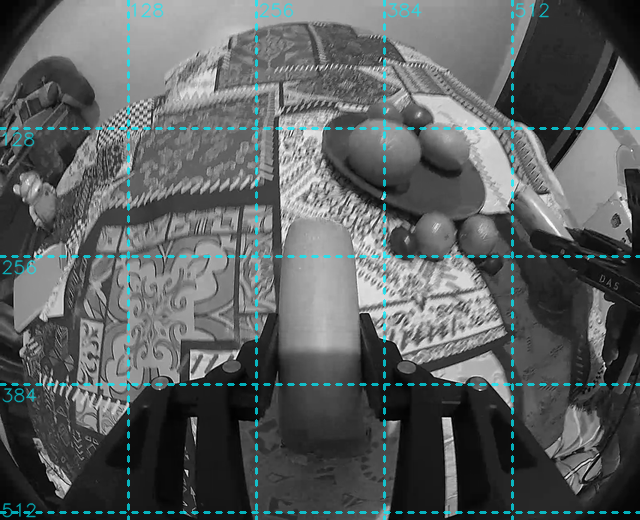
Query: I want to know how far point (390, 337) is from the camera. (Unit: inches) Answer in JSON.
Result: {"value_in": 5.6}
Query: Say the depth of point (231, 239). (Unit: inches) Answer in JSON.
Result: {"value_in": 7.1}
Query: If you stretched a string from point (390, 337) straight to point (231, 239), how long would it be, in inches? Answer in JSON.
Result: {"value_in": 5.3}
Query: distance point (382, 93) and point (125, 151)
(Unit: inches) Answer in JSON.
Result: {"value_in": 28.9}
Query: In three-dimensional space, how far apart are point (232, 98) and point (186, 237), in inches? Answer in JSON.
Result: {"value_in": 12.5}
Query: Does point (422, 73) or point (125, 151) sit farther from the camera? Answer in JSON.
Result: {"value": "point (125, 151)"}
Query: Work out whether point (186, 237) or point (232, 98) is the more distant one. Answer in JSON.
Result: {"value": "point (232, 98)"}
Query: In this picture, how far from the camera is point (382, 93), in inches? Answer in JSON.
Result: {"value_in": 13.8}
